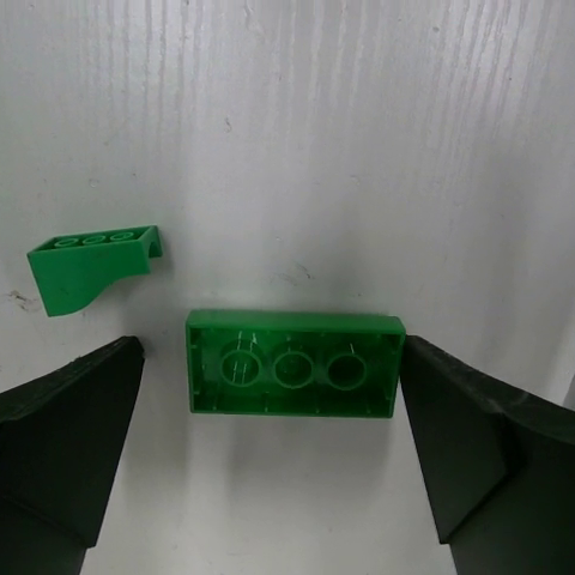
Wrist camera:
### What left-right shift would put the TCP in line with the small dark green arched lego?
Best guess: 1.8 inches to the left.

### Give me the range from the camera to the small dark green arched lego.
The depth is 4.9 inches.

